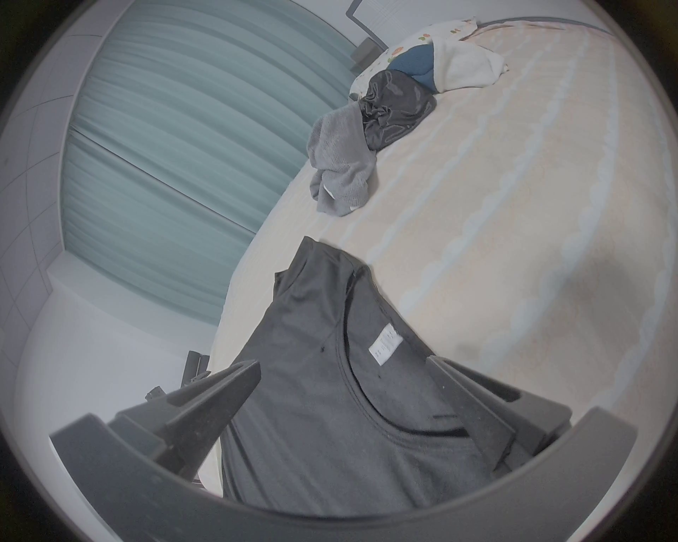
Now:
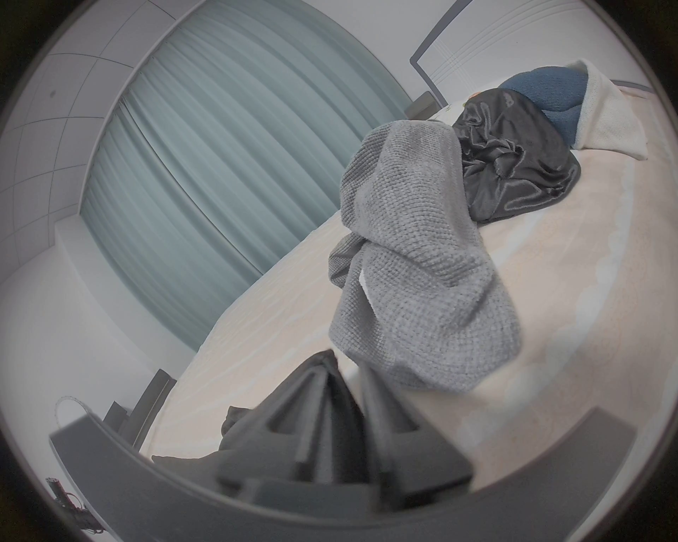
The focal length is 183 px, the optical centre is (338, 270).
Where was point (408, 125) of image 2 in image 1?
[330, 117]
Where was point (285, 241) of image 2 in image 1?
[267, 198]
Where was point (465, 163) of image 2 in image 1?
[364, 123]
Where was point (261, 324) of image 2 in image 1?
[276, 247]
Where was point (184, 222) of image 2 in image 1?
[173, 210]
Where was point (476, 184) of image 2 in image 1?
[370, 132]
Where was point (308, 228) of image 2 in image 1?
[283, 180]
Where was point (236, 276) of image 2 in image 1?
[233, 241]
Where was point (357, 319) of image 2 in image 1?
[325, 201]
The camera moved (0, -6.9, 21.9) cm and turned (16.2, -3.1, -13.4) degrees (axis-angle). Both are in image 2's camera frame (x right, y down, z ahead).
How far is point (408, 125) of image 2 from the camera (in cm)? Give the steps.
In image 1: (330, 117)
Lens distortion: too large to triangulate
Depth: about 12.0 cm
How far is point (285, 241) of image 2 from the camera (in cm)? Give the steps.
In image 1: (267, 198)
Lens distortion: small
With the camera's turn undone = (267, 198) rotated by (-16.2, 3.1, 13.4) degrees = (294, 242)
Shift in x = 294 - 285 = 9 px, too small to triangulate
Depth: about 124.7 cm
